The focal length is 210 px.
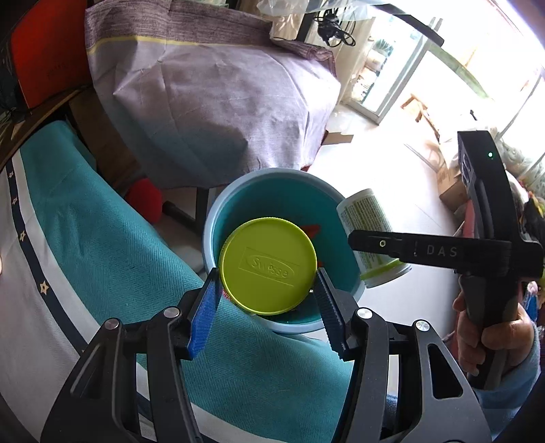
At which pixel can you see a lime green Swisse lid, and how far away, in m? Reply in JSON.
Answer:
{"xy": [268, 265], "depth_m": 0.109}

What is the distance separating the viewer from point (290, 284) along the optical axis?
0.110 metres

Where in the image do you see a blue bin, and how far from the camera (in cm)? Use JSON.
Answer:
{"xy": [269, 174], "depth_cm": 30.7}

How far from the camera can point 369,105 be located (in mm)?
1334

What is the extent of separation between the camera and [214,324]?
6.14 inches

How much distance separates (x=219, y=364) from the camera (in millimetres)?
142

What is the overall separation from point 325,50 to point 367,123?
1111mm

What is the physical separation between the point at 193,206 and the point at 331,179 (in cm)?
63.7

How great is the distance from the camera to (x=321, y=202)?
34.4 centimetres

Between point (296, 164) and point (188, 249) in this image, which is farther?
point (188, 249)

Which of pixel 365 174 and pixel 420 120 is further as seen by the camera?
pixel 420 120

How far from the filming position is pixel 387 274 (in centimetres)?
15.3

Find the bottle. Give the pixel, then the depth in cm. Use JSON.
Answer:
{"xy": [367, 218], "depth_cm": 17.5}

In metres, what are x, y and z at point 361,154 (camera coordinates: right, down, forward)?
(0.571, -0.401, 1.113)

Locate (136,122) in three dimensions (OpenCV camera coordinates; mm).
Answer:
(-243, -185, 306)

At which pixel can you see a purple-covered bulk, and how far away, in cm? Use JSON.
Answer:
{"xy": [211, 102], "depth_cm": 29.6}

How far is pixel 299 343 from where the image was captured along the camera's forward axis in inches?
7.17

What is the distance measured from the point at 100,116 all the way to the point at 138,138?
0.157m

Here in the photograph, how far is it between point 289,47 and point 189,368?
25.79 inches

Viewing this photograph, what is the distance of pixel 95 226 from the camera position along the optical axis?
0.535ft

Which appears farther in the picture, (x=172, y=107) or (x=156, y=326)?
(x=172, y=107)
